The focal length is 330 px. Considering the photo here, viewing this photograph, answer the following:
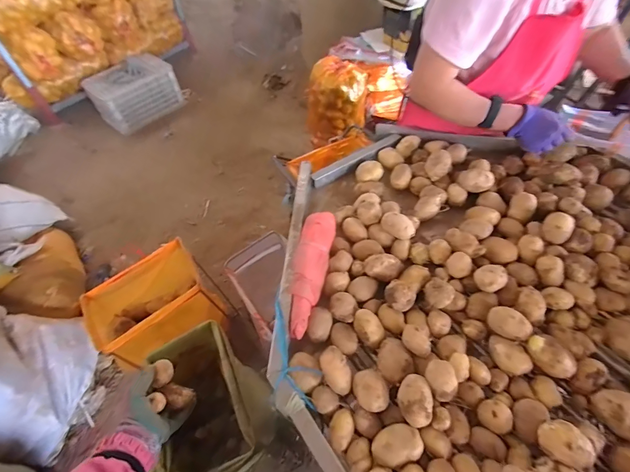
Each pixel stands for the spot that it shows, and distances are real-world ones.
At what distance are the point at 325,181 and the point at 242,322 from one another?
87.8 centimetres

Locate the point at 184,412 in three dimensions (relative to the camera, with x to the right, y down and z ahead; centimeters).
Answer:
(-23.8, 32.2, 59.3)

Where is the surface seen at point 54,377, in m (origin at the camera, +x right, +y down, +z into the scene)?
(-0.959, 0.523, 1.199)

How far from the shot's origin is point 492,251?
0.704 meters

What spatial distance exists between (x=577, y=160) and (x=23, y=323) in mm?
1850

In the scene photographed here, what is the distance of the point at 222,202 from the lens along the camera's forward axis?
190.1 centimetres

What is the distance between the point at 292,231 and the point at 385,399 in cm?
39.0

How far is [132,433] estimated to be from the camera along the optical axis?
1.562 ft

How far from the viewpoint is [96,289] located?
0.922 metres

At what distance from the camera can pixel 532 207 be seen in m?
0.755

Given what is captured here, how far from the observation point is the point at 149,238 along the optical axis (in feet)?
6.048

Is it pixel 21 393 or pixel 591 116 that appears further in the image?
pixel 591 116

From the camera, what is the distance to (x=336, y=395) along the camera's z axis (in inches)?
22.06

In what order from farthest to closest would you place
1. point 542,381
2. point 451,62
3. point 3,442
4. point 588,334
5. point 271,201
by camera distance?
point 271,201
point 3,442
point 451,62
point 588,334
point 542,381

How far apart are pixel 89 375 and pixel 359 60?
6.727ft

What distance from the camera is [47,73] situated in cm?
212.1

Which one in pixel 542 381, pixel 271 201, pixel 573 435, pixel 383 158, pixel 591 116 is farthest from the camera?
pixel 271 201

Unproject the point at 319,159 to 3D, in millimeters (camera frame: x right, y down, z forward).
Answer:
(15, -277, 1176)

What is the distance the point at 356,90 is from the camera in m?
1.529

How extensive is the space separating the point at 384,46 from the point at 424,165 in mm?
1317

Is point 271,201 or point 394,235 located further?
point 271,201

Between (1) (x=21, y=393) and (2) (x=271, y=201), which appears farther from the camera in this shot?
(2) (x=271, y=201)

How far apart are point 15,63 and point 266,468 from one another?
8.791 feet
